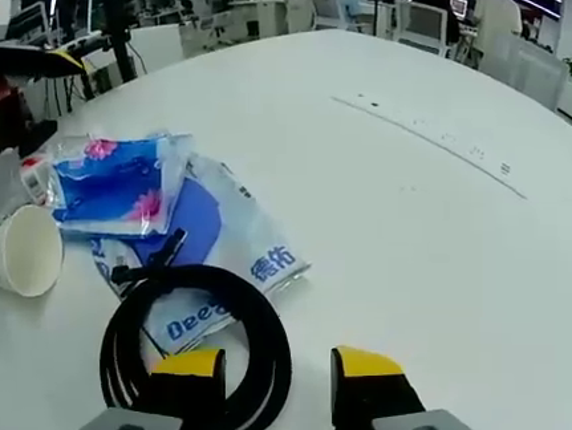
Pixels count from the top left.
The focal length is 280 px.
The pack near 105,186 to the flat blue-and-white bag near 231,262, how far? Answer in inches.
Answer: About 5.1in.
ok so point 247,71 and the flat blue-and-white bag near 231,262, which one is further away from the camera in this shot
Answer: Point 247,71.
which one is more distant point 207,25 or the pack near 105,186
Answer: Point 207,25.
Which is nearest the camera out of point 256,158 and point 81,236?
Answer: Point 81,236.
